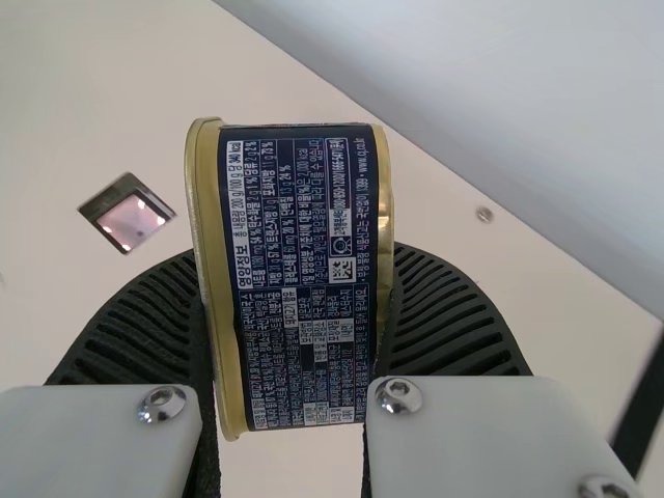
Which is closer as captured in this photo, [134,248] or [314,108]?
[134,248]

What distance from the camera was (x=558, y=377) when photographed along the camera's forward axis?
30.4cm

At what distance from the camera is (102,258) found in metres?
0.316

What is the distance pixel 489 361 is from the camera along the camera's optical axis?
0.257 ft

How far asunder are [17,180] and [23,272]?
8.8 cm

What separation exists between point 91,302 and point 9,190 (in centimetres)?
13.0

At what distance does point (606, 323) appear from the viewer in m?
0.326

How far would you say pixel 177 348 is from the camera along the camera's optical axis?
0.267ft

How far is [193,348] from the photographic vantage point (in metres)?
0.082

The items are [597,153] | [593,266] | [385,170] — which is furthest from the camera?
[593,266]

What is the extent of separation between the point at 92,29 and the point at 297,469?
0.465m

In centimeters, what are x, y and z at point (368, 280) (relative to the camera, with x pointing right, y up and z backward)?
(0.9, -0.8, -9.8)

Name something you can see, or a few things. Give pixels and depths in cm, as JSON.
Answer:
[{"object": "can", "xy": [302, 281], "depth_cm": 9.6}]

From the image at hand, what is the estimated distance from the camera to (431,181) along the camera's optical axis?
37.4cm

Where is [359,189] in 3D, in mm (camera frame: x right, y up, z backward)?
(6, 13, -92)

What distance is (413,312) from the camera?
0.091 metres

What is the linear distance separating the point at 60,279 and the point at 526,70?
0.393 metres

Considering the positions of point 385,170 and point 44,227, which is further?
point 44,227
